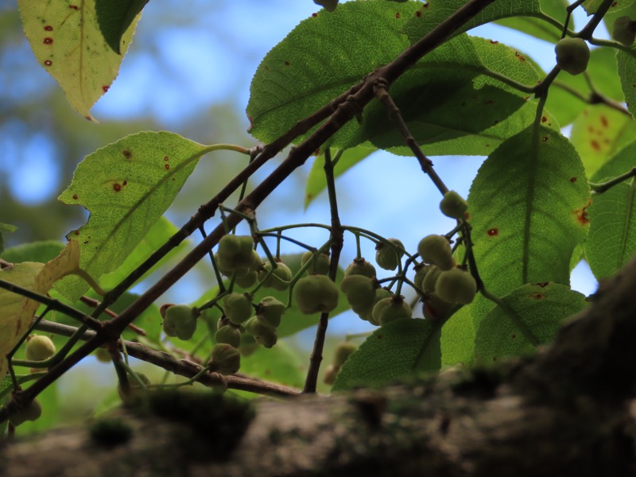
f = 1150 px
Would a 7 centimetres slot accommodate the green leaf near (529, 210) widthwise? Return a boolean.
True

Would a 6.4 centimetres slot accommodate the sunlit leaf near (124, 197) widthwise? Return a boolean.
True

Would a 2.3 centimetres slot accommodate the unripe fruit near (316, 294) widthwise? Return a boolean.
True

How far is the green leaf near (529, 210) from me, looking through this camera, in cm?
The camera is 31.3 centimetres from the green leaf near (529, 210).

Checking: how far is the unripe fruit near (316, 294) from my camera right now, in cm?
Somewhere near 28.4 centimetres.

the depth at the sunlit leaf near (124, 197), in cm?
Looks like 32.3 centimetres.

